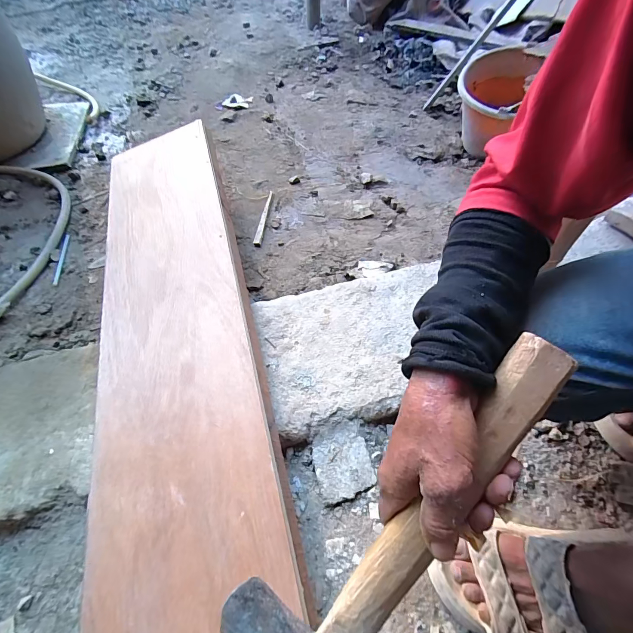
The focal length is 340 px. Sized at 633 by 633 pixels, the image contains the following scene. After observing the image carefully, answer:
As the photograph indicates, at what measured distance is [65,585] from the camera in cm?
42.9

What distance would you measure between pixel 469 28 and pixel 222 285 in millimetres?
1786

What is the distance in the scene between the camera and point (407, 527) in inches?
9.88

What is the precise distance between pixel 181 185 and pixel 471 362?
0.702m

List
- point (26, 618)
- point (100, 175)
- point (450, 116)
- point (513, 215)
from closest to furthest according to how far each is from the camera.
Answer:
point (513, 215) < point (26, 618) < point (100, 175) < point (450, 116)

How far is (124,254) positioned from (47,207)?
1.590ft

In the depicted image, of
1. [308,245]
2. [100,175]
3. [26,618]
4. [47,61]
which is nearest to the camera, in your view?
[26,618]

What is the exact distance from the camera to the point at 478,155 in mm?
1086

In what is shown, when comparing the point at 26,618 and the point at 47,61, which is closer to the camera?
the point at 26,618

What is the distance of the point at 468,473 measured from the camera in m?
0.214

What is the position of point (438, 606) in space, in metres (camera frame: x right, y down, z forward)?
(0.139, 0.331, 0.385)

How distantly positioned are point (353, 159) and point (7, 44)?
1.054m

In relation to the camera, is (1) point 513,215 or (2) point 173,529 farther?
(2) point 173,529

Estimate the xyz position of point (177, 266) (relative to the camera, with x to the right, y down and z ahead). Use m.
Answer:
(-0.247, -0.089, 0.601)

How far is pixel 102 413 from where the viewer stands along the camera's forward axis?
49.4 centimetres

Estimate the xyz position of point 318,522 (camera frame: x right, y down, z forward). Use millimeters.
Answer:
(2, 269, 440)

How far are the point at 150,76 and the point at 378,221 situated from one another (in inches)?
53.58

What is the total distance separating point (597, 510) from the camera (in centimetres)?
42.9

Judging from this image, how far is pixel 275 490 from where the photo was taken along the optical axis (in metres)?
0.374

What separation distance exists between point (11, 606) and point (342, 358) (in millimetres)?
527

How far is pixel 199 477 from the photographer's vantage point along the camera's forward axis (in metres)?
0.406

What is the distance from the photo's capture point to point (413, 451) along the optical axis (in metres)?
0.232

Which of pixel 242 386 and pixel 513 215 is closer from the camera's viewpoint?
pixel 513 215
